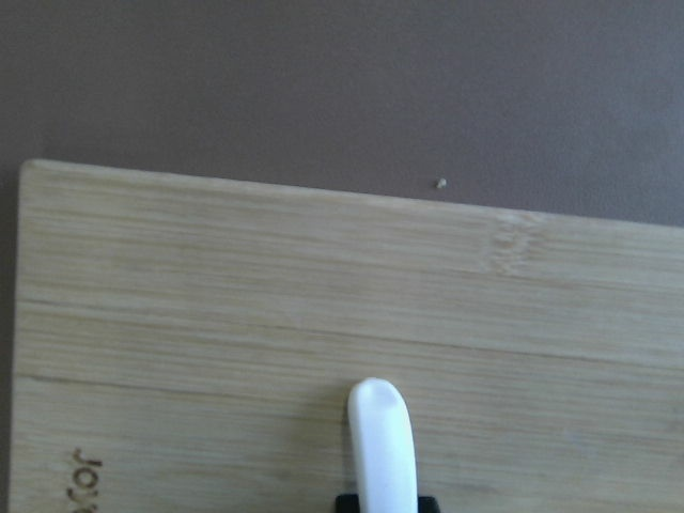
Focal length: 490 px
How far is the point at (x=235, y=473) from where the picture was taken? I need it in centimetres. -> 15.0 cm
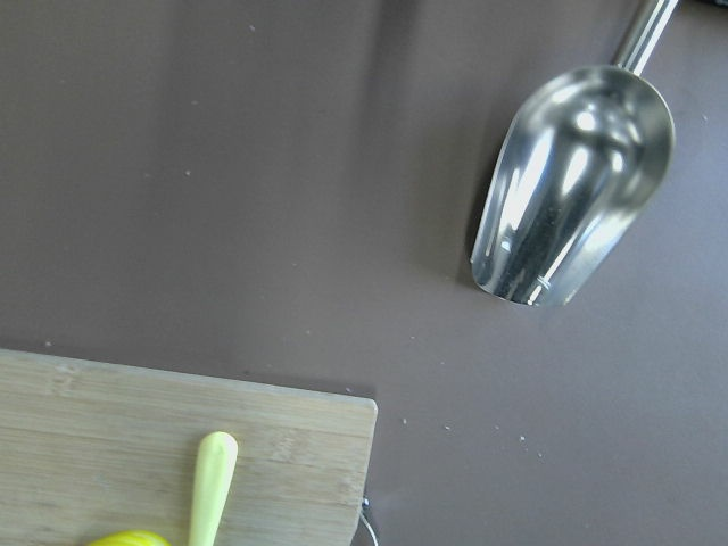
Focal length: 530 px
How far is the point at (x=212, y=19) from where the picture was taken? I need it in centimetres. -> 30.5 cm
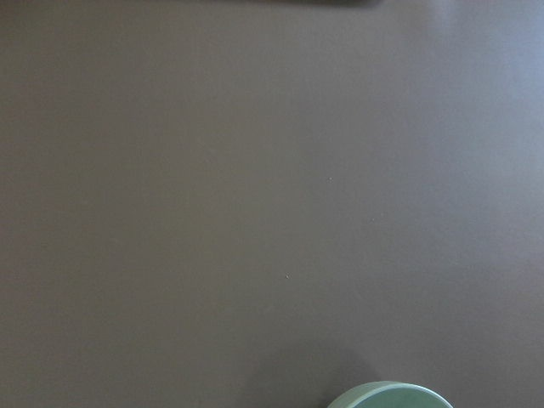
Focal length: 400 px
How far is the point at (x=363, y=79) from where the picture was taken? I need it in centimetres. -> 40.0 cm
